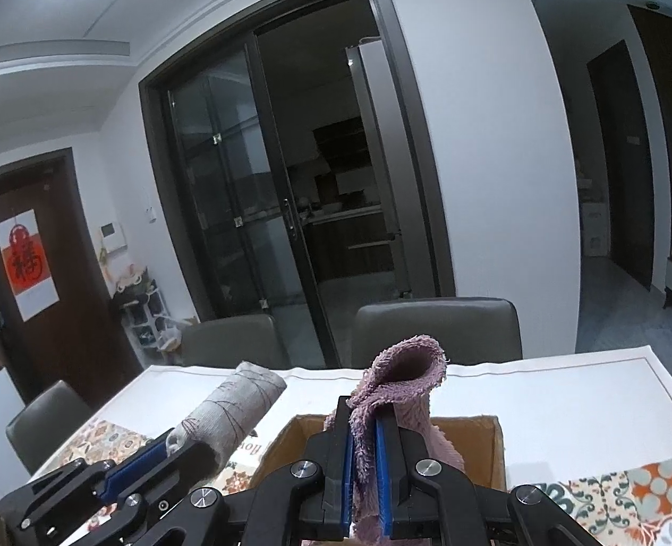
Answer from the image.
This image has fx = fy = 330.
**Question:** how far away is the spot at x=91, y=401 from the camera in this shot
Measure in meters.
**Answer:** 1.530 meters

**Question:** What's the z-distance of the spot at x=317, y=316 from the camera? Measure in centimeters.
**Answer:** 177.6 centimeters

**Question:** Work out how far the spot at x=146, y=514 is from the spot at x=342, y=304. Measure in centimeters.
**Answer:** 289.2 centimeters

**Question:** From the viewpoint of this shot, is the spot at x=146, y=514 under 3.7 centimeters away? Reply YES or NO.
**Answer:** NO

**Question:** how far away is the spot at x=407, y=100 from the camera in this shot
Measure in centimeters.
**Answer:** 117.3 centimeters

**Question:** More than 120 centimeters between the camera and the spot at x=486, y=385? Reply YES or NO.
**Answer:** NO

